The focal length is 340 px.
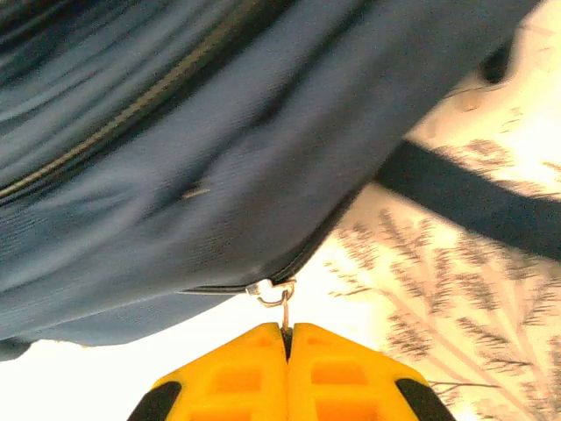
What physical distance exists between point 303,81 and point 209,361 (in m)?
0.067

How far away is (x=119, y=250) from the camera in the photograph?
82 millimetres

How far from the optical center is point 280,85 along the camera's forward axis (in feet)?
0.261

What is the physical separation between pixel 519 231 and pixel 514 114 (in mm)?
47

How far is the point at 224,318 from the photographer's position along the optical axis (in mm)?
149

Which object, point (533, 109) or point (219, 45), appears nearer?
point (219, 45)

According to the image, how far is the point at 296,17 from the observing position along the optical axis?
7.8 cm

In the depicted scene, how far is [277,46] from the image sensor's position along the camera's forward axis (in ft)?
0.257

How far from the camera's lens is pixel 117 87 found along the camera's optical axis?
0.076 metres

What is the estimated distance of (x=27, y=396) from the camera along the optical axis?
16.3 cm

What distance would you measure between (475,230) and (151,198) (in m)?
0.119

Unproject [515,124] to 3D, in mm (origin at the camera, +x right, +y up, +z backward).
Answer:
(94, 34, -136)

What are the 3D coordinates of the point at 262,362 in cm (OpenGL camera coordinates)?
(-0.4, -3.2, -7.1)

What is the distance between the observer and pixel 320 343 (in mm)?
79

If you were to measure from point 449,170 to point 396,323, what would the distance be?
0.065 meters

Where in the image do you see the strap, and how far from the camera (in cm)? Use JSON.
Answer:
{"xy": [473, 202], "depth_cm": 13.5}

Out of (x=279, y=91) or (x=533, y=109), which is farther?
(x=533, y=109)

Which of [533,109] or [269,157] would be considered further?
[533,109]
